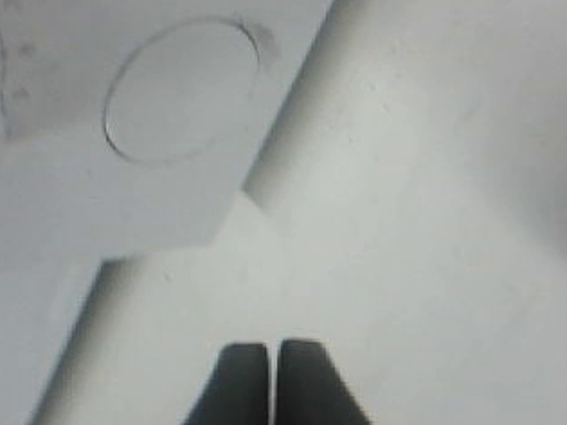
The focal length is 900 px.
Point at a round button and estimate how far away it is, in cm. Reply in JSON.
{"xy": [184, 87], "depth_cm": 17.5}
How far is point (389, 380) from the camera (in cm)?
19.8
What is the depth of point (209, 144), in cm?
19.1
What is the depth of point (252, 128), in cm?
19.6
